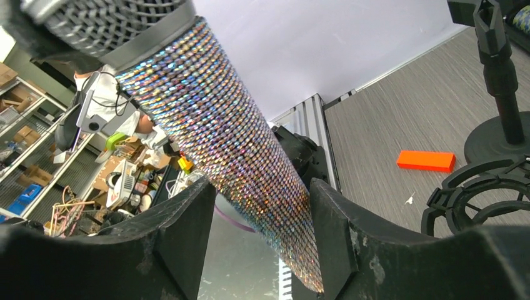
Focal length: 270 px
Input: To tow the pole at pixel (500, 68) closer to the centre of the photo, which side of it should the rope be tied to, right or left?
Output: Left.
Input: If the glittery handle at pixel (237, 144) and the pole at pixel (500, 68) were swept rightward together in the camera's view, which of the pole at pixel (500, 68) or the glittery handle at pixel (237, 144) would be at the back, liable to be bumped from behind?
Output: The glittery handle.
